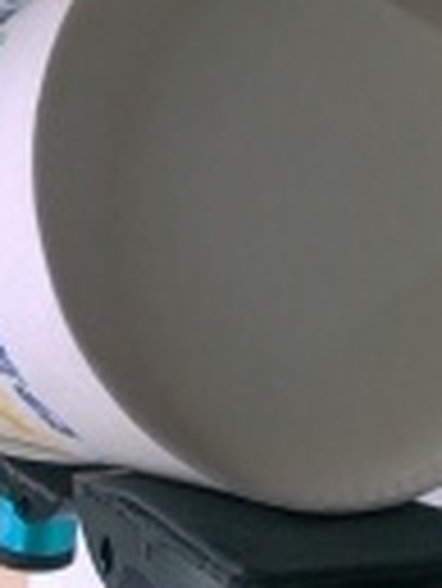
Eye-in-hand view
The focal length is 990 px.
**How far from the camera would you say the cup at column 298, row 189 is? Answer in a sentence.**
Relative to the camera, the cup at column 298, row 189 sits at a depth of 0.082 metres.

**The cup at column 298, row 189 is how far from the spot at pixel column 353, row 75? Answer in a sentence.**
Taking depth into account, the spot at pixel column 353, row 75 and the cup at column 298, row 189 are 0.011 metres apart.

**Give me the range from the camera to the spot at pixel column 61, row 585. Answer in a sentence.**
In camera coordinates, the spot at pixel column 61, row 585 has a depth of 0.447 metres.

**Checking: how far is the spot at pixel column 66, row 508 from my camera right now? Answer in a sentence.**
Measured from the camera, the spot at pixel column 66, row 508 is 0.165 metres away.

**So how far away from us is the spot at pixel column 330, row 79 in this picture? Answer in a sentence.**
The estimated depth of the spot at pixel column 330, row 79 from the camera is 0.083 metres.

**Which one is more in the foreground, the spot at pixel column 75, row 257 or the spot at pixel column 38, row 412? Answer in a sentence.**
The nearer to the camera, of the spot at pixel column 75, row 257 and the spot at pixel column 38, row 412, is the spot at pixel column 75, row 257.

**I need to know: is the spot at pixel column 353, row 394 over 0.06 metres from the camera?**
yep

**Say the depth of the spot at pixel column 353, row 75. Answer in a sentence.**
The range from the camera to the spot at pixel column 353, row 75 is 0.084 metres.

